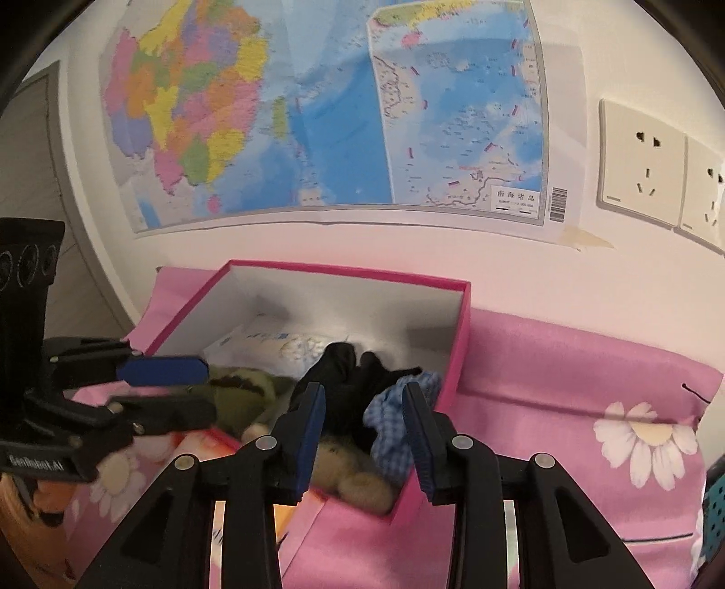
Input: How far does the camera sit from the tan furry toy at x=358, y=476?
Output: It's 15.4 centimeters away.
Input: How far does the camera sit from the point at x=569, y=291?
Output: It's 20.3 centimeters away.
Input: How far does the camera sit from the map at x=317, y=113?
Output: It's 20.3 centimeters away.
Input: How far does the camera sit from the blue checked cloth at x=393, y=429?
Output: It's 15.8 centimeters away.
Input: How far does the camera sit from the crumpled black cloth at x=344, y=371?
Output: It's 23.0 centimeters away.
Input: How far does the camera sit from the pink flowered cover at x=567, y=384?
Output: It's 21.8 centimeters away.
